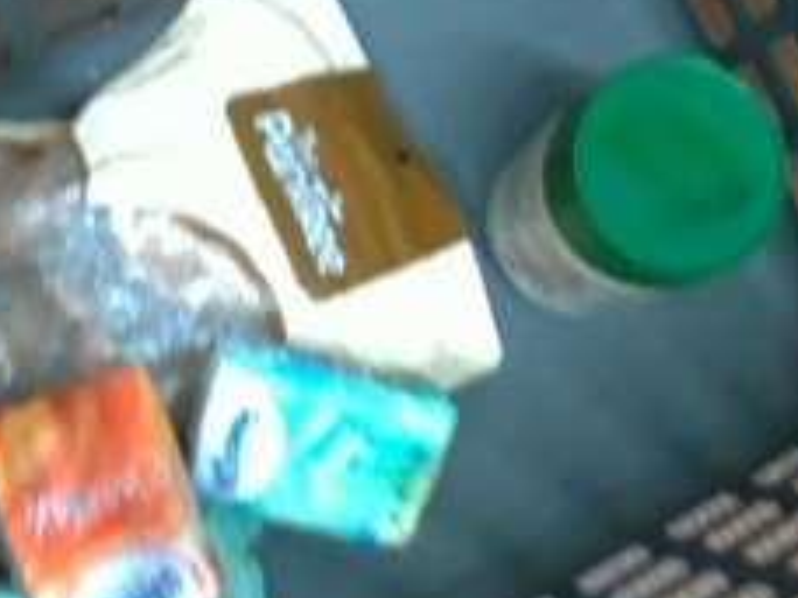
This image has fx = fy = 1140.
Input: Which half of the photo could you skip when looking for the packet at 78,452, left or right?
Output: Right.
Input: When adding a border on one side to centre the packet at 78,452, which side gets the border, left or right?
Output: Left.
Input: Suppose I mirror this picture across its vertical axis. Would the green-lidded container at 645,183 then appear on the left or right?
Output: Left.
